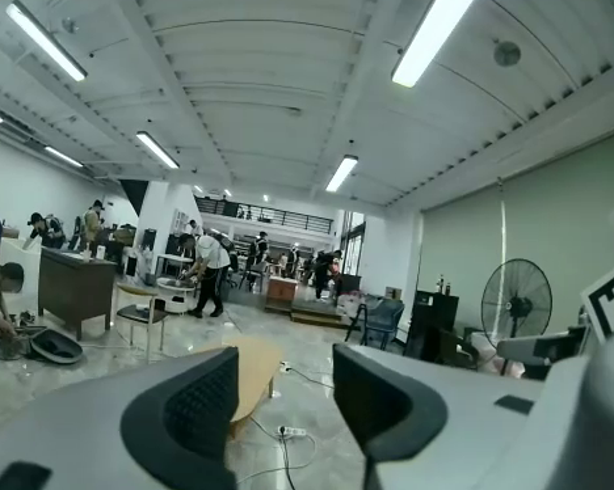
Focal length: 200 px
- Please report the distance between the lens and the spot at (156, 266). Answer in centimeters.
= 378.4
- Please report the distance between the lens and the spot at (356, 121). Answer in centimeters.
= 217.2
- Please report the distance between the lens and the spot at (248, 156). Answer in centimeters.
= 329.9
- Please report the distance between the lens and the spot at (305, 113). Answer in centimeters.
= 213.5
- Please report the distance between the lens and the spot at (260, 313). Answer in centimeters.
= 377.2
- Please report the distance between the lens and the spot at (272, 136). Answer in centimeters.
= 267.2
